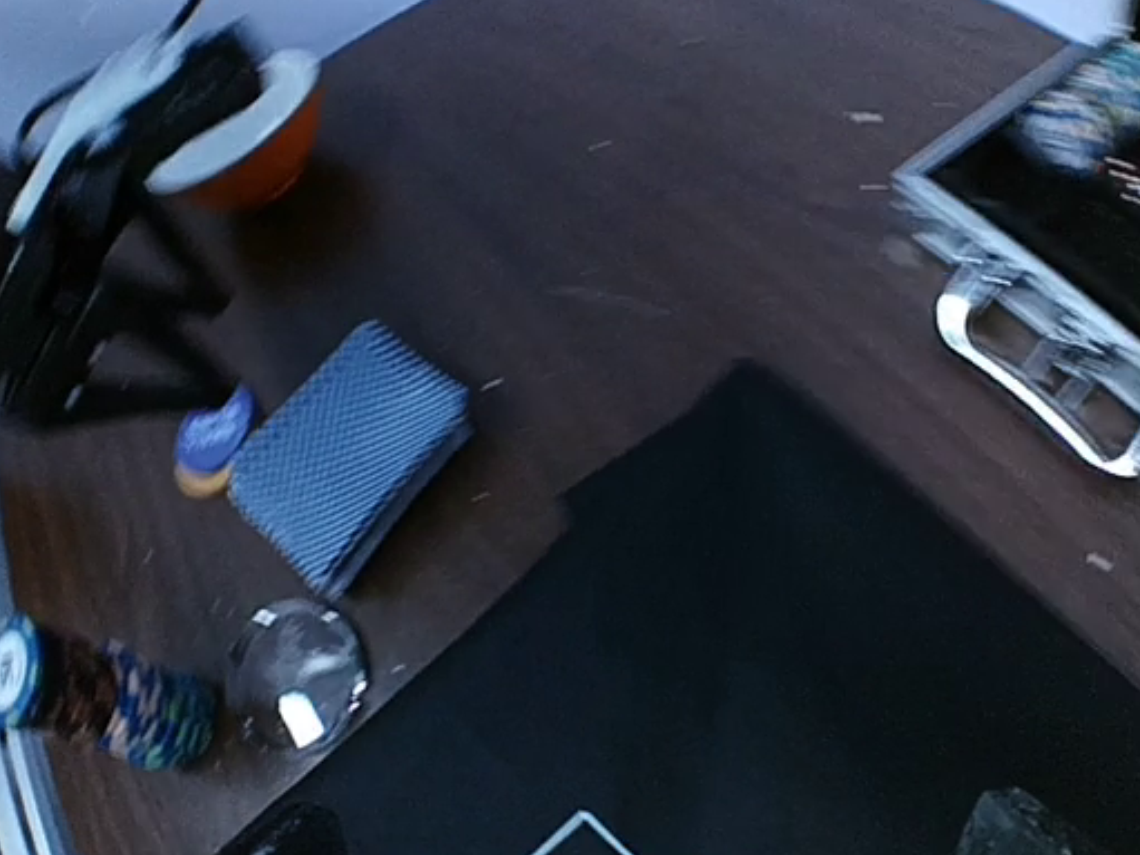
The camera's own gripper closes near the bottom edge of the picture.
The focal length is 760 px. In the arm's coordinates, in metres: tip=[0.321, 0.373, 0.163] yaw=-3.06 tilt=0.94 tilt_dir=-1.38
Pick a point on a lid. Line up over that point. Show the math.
Lid: pixel (12, 686)
Where the gripper would land: (725, 844)
Gap right in the picture ~ -0.224 m
Gap up in the picture ~ 0.027 m
Picture right, in the arm's axes = (cos(yaw), sin(yaw)) = (cos(-3.06), sin(-3.06)) = (-0.997, -0.082)
Picture up, in the arm's axes = (-sin(yaw), cos(yaw)) = (0.082, -0.997)
Move = gap right * picture right + gap up * picture up = -0.224 * (-0.997, -0.082) + 0.027 * (0.082, -0.997) = (0.226, -0.009) m
Goal = tip + move = (0.321, 0.373) + (0.226, -0.009) = (0.547, 0.364) m
Distance to move = sqrt(0.226**2 + (-0.009)**2) = 0.226 m
Already lined up (within 0.02 m)? 0.226 >= 0.02, so no
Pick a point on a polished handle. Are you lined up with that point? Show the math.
Polished handle: pixel (973, 289)
Where the gripper would land: (725, 844)
Gap right in the picture ~ 0.114 m
Gap up in the picture ~ 0.191 m
Picture right, in the arm's axes = (cos(yaw), sin(yaw)) = (cos(-3.06), sin(-3.06)) = (-0.997, -0.082)
Picture up, in the arm's axes = (-sin(yaw), cos(yaw)) = (0.082, -0.997)
Move = gap right * picture right + gap up * picture up = 0.114 * (-0.997, -0.082) + 0.191 * (0.082, -0.997) = (-0.098, -0.200) m
Goal = tip + move = (0.321, 0.373) + (-0.098, -0.200) = (0.223, 0.173) m
Distance to move = sqrt((-0.098)**2 + (-0.200)**2) = 0.223 m
Lined up (within 0.02 m)? 0.223 >= 0.02, so no
